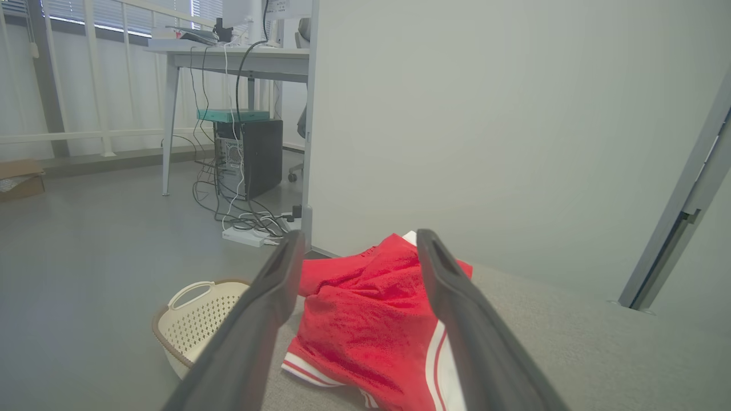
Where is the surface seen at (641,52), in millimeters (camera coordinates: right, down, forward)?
(544, -288, 519)

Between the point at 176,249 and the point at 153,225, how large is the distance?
0.260m

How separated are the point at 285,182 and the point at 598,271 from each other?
5.508 feet

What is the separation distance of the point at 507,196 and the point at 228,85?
91.18 inches

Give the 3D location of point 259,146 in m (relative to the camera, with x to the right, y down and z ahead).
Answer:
(-0.568, -0.284, 1.543)

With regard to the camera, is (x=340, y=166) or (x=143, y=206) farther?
(x=143, y=206)

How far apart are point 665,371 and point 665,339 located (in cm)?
8.6

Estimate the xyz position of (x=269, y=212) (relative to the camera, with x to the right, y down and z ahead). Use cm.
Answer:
(-47.9, 7.1, 143.7)

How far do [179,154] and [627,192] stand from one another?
7.958ft

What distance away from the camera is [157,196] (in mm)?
1497

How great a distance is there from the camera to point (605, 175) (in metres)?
0.598

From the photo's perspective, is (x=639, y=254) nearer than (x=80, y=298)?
Yes

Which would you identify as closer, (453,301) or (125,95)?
(453,301)

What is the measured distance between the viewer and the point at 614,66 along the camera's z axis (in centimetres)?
54.4

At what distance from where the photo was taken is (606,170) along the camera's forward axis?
59.4 cm

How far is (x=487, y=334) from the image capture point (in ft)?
0.202

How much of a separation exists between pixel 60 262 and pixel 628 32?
5.600 feet

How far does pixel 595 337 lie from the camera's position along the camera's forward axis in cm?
33.1

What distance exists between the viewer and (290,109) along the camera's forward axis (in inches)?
100.81

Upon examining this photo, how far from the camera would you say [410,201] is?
820mm

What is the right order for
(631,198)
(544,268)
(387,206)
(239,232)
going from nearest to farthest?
(631,198) < (544,268) < (387,206) < (239,232)

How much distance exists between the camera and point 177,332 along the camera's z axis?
632 mm

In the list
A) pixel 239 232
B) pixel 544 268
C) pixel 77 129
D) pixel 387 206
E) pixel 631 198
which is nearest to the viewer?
pixel 631 198
